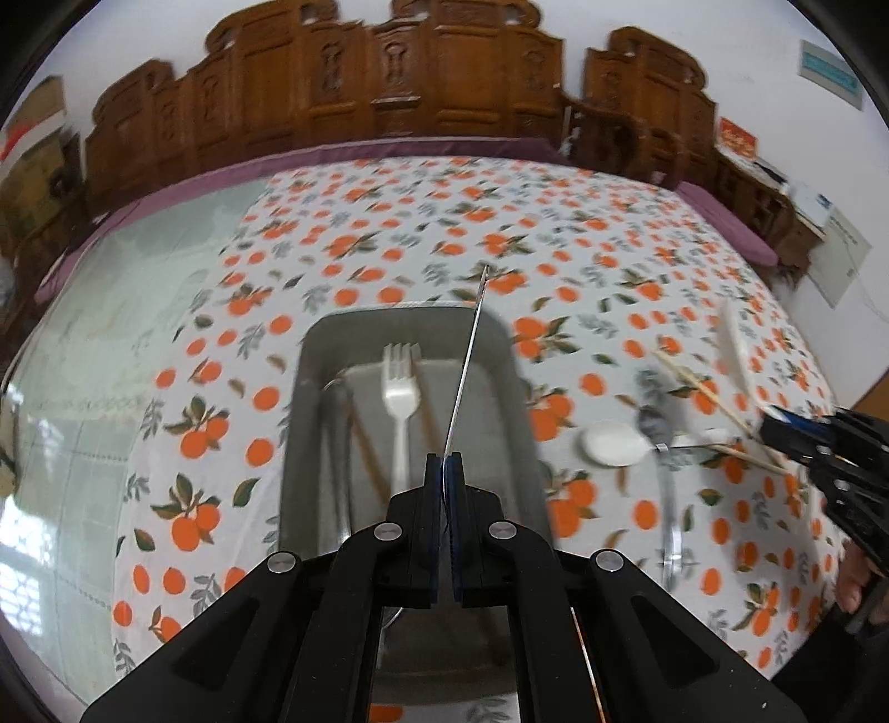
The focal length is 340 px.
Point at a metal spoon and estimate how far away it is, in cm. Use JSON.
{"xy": [656, 434], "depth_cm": 22.1}
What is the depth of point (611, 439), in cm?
21.8
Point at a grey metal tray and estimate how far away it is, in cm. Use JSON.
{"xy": [303, 401], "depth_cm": 18.0}
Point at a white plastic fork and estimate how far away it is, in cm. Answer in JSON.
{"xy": [400, 401], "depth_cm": 22.0}
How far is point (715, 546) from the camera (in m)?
0.167
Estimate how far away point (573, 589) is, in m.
0.064
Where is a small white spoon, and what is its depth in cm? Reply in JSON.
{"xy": [614, 442], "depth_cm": 21.5}
